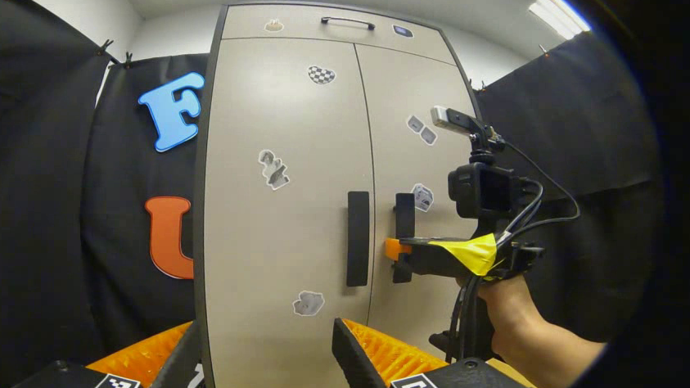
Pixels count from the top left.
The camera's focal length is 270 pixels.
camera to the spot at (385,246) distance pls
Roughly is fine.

Looks like 37 centimeters.

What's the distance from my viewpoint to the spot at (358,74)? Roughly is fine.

Maybe 41 centimeters.

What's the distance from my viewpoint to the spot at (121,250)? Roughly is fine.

55 centimeters.

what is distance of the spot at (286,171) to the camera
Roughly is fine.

It's 35 centimeters away.

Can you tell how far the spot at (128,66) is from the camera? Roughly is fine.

66 centimeters from the camera.

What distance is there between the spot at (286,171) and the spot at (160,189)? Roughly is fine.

The distance is about 56 centimeters.

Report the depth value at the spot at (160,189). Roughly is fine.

Its depth is about 65 centimeters.

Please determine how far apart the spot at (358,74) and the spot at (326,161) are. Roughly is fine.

I'd say 19 centimeters.

